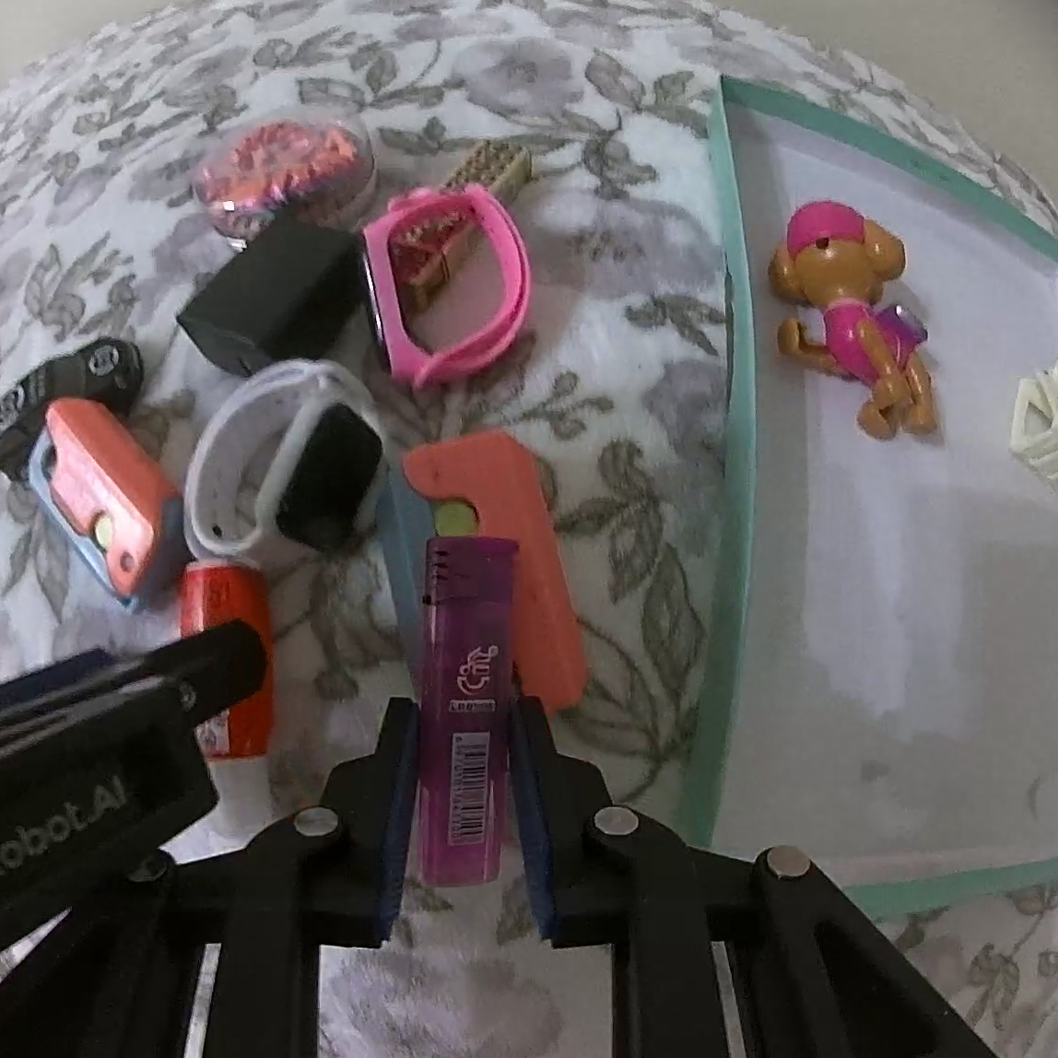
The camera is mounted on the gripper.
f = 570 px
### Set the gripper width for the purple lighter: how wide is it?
Approximately 2 centimeters.

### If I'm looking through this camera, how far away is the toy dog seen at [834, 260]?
Approximately 13 centimeters.

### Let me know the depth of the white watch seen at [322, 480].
Approximately 14 centimeters.

